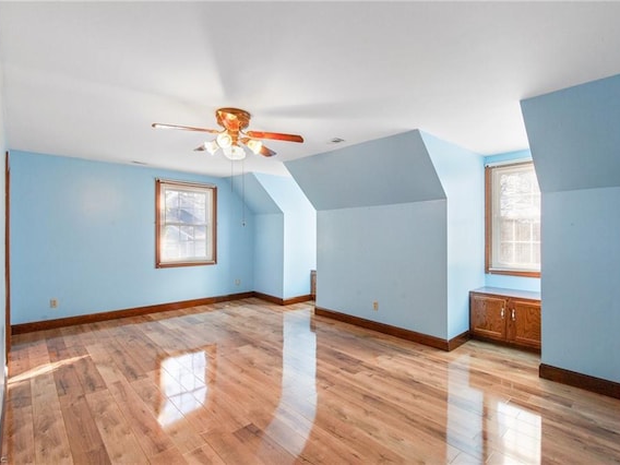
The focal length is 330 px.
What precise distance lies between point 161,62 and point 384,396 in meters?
2.90

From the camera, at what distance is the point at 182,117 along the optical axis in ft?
9.82

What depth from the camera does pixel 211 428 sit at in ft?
7.38

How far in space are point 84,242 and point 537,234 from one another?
607cm

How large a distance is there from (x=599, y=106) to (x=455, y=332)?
260 centimetres

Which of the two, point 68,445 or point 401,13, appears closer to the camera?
point 401,13

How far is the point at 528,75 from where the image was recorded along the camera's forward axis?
2140 millimetres

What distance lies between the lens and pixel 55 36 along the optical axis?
181 centimetres

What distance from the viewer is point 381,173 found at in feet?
13.0

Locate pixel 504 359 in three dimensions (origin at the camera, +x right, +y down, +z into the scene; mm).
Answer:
(2066, 1347, 3431)

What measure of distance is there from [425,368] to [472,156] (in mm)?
2606

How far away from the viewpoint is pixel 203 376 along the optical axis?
3071 millimetres

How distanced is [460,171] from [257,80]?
2.71m

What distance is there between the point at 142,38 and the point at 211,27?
16.1 inches

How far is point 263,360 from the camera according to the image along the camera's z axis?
3.44 m

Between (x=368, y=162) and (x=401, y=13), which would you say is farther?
(x=368, y=162)

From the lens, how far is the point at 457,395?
266cm

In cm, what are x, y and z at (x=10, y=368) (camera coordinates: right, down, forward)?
(-290, 132, 325)

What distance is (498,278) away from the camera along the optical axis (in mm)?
4269

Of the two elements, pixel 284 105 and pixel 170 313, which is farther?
pixel 170 313

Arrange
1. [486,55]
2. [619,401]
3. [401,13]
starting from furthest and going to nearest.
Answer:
[619,401], [486,55], [401,13]

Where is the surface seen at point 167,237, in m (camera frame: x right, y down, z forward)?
(-2.41, 0.09, 5.63)

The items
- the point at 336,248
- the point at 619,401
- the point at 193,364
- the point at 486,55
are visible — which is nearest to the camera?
the point at 486,55
